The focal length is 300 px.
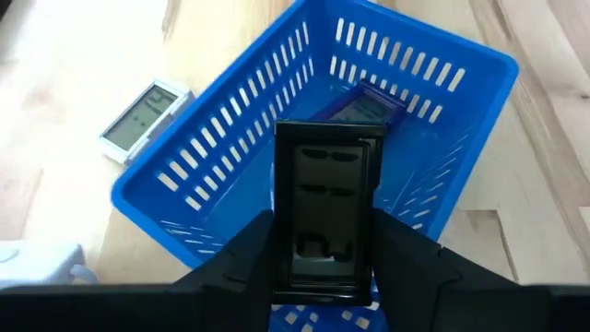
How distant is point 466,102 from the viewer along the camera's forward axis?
6.13 inches

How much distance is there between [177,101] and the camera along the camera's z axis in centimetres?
18.8

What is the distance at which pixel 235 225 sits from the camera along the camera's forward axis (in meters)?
0.166

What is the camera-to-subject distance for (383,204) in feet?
0.547

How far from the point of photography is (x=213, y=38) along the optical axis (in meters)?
0.231

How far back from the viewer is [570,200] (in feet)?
0.538

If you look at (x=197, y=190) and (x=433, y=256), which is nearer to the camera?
(x=433, y=256)

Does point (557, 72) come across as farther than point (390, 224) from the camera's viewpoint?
Yes

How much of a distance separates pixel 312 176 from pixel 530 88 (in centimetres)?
19.6

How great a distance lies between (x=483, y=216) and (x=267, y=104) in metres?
0.136

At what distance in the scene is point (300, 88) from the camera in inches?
7.58

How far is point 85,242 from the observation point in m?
0.167

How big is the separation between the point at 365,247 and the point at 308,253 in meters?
0.017

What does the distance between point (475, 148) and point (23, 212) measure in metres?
0.243

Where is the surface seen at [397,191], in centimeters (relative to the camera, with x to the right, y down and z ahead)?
(5.7, 1.3, 16.9)

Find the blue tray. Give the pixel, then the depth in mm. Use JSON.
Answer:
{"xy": [230, 158], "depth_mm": 169}

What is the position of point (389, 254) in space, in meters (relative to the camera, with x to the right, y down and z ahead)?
(0.025, 0.023, 0.081)

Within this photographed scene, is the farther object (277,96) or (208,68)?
(208,68)
